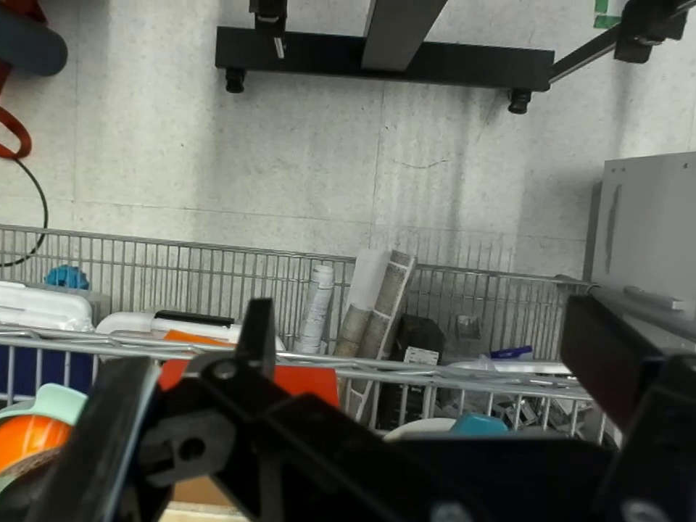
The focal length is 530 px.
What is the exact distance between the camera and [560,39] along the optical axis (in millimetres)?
1041

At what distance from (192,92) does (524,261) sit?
73.9 cm

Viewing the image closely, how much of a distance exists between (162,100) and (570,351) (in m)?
1.022

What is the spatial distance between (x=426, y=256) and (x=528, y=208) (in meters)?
0.223

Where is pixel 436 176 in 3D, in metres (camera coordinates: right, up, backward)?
(0.174, 0.168, -1.067)

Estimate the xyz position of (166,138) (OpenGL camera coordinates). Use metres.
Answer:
(-0.358, 0.241, -1.033)

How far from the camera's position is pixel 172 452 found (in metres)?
0.109

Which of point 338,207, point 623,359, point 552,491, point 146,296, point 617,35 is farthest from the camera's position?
point 338,207

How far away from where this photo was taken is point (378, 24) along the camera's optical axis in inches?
27.85

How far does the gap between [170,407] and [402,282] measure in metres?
0.799

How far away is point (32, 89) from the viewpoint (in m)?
1.011

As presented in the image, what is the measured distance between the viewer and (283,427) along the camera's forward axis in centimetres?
9.0

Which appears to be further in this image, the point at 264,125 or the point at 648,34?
the point at 264,125

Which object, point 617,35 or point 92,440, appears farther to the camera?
point 617,35

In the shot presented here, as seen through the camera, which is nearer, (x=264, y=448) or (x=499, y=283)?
(x=264, y=448)

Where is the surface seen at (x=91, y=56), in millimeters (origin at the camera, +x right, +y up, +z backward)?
(-496, 395, -1009)

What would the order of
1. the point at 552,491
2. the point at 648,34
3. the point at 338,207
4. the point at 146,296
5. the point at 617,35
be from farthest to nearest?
the point at 338,207 > the point at 146,296 > the point at 617,35 > the point at 648,34 > the point at 552,491

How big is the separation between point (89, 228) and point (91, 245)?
0.272 ft

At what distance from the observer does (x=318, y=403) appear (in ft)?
0.320

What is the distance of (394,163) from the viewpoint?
1060 mm

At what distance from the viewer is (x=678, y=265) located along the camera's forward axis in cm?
78.7

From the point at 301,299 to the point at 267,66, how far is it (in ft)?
1.390

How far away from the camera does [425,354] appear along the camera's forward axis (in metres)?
0.839
